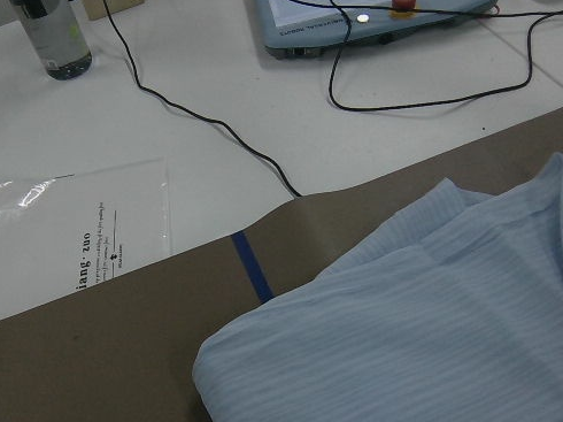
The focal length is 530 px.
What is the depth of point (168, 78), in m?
0.72
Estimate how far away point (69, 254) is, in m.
0.56
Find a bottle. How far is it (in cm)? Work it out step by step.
Pixel: (47, 31)
Edges: (30, 38), (75, 16)
Apparent size = √((75 - 30)² + (38 - 16)²) = 50 px
Physical size ≈ 6.7 cm
Depth = focal length × physical size / apparent size = 530 × 6.7 / 50 = 71.0 cm
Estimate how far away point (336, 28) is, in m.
0.66
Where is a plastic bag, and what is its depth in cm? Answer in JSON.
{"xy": [14, 243], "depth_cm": 57.4}
